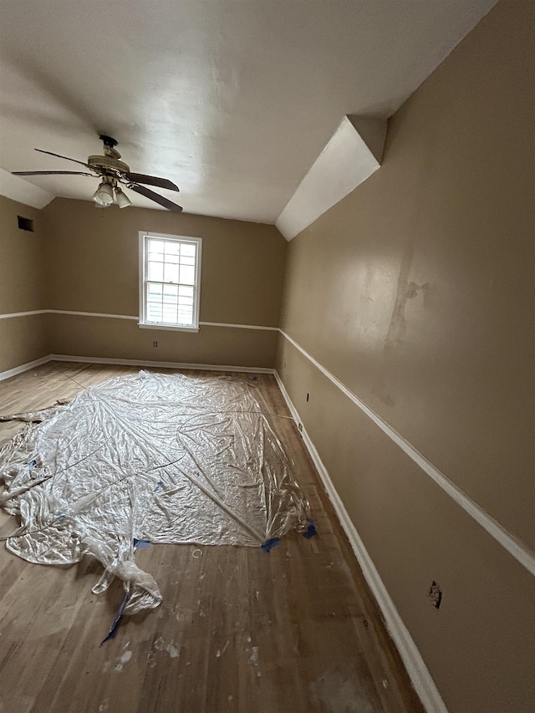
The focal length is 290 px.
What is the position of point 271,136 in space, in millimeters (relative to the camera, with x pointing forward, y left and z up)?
(2145, -28, 1627)

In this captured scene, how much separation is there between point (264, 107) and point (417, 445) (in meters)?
2.14

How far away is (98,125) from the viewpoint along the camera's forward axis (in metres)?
2.20

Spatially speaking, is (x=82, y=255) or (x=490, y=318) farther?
(x=82, y=255)

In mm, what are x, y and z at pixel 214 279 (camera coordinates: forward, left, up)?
(4930, 903, 1309)

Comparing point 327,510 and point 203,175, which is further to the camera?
point 203,175

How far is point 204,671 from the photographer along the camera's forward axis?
3.69 feet

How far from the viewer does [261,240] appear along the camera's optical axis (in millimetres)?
4867

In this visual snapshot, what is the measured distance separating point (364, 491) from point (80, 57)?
9.39ft

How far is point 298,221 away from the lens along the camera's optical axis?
12.5ft

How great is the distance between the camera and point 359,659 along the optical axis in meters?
1.22

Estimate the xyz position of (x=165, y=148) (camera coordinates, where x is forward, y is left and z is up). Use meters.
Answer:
(2.47, 0.86, 1.77)

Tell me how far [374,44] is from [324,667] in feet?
8.73

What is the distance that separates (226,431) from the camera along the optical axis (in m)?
2.99

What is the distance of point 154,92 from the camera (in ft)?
5.75

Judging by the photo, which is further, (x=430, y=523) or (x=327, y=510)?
(x=327, y=510)

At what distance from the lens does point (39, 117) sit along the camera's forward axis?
2164mm

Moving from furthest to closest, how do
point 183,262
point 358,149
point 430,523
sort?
point 183,262
point 358,149
point 430,523

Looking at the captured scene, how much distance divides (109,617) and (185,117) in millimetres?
2892

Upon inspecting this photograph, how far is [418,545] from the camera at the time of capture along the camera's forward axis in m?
1.23

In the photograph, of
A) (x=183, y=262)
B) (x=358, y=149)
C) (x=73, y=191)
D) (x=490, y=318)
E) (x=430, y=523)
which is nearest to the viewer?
(x=490, y=318)

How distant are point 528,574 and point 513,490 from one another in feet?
0.69

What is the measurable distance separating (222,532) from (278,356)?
353 centimetres
